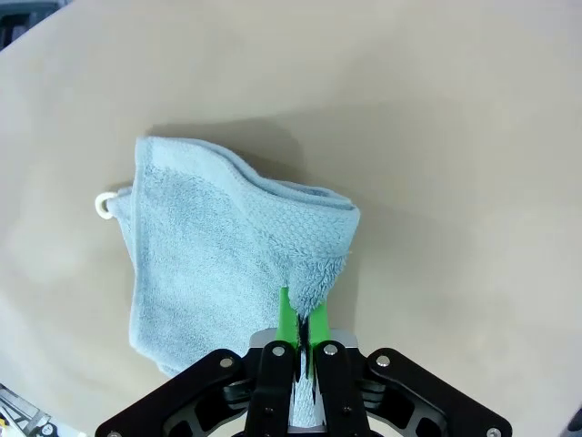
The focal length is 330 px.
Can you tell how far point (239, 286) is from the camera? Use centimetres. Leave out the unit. 19
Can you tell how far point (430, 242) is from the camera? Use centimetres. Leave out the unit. 19
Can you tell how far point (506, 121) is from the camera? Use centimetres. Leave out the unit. 16
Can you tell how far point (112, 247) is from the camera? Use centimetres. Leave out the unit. 24
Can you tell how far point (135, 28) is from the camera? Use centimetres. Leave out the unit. 18
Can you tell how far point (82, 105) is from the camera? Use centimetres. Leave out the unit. 20
